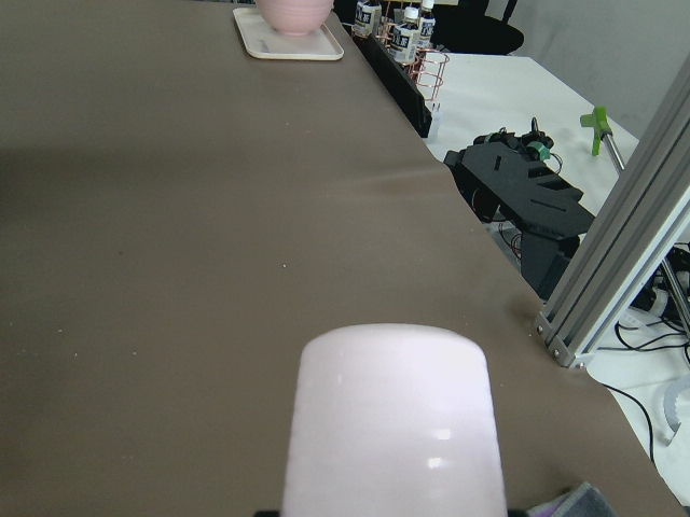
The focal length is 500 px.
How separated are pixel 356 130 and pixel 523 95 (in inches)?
28.50

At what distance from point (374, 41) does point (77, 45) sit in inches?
24.45

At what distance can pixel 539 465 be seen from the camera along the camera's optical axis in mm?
450

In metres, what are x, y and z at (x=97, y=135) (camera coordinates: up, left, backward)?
(0.187, 0.382, -0.765)

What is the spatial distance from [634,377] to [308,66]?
2.788ft

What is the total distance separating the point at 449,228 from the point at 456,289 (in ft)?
0.398

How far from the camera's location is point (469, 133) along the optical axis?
116.8 cm

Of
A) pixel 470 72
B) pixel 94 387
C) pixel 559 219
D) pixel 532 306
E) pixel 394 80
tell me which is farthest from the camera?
pixel 470 72

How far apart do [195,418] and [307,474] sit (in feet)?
1.126

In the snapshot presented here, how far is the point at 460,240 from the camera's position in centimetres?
68.5

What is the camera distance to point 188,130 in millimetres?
809

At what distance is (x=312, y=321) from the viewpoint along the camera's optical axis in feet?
1.780

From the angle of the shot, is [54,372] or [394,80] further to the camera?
[394,80]

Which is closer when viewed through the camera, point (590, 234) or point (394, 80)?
point (590, 234)

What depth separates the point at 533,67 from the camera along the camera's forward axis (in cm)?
157.1

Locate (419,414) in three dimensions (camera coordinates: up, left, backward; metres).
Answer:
(-0.043, -0.020, -0.136)

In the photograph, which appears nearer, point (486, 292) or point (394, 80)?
point (486, 292)

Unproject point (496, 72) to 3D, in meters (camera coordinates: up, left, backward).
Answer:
(0.550, -0.448, -1.486)

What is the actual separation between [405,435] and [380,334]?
3.1 centimetres

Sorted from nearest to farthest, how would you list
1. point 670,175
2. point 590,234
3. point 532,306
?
1. point 670,175
2. point 590,234
3. point 532,306

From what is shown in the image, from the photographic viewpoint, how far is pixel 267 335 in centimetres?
52.1

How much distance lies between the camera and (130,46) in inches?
40.69

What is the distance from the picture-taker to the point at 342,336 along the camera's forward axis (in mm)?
153
